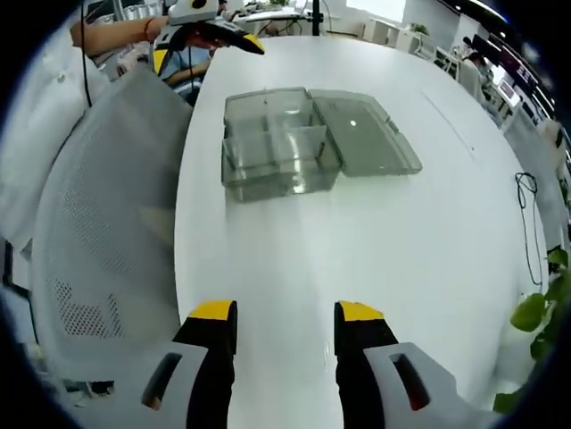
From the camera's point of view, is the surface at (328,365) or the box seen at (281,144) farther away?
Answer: box seen at (281,144)
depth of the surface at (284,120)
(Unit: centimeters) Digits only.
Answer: 25.6
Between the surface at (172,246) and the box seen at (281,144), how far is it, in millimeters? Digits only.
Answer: 174
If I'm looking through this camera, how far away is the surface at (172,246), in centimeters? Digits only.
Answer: 19.6
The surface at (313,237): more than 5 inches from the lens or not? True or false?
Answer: True.
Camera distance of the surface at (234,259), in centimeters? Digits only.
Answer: 18.1
